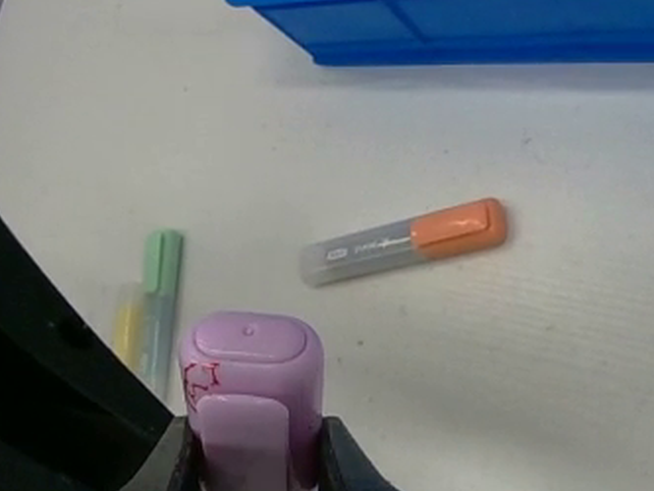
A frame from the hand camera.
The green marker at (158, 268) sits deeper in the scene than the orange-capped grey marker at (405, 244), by 9.4 cm.
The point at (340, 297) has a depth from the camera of 43.5 cm.
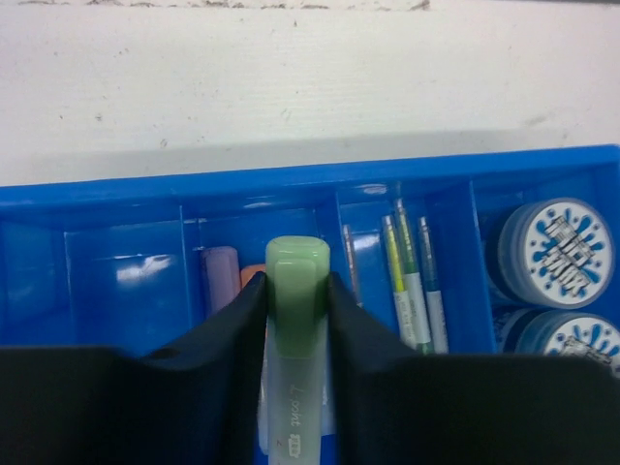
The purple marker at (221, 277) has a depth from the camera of 22.7 cm.
